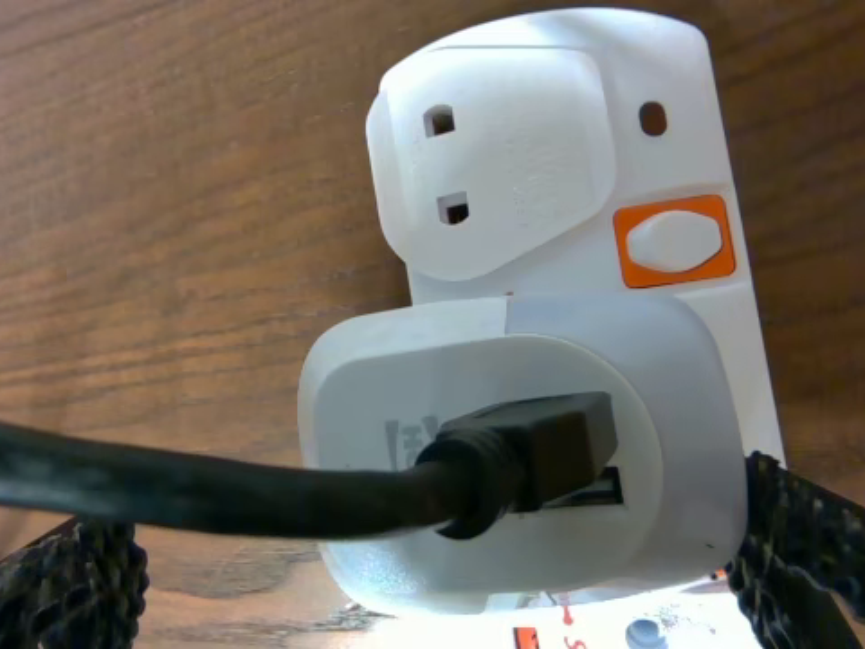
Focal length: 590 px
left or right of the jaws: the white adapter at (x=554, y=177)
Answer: Right!
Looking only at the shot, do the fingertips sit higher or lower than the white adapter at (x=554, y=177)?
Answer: In the shot, the fingertips appear lower than the white adapter at (x=554, y=177).
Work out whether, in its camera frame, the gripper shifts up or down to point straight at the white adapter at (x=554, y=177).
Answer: Shift up.
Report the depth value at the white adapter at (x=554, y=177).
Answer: Depth: 110 mm.
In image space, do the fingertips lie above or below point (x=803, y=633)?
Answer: The fingertips appear above point (x=803, y=633) in the photo.
